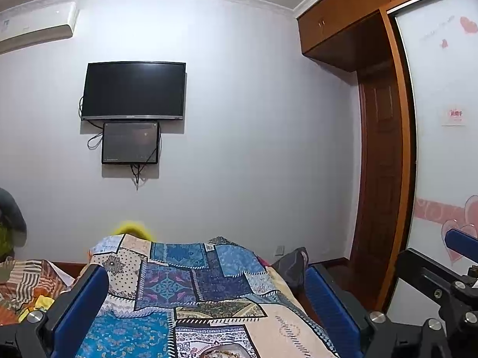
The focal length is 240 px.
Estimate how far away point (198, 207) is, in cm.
177.6
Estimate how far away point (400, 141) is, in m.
1.449
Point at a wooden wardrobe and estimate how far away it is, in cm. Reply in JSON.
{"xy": [379, 166], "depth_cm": 171.5}
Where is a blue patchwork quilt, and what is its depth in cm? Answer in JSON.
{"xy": [129, 340], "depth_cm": 43.6}
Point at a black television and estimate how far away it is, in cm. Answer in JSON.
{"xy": [134, 91], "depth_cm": 147.5}
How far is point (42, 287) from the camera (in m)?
0.875
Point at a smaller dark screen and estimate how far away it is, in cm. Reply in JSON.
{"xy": [131, 143], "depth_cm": 152.6}
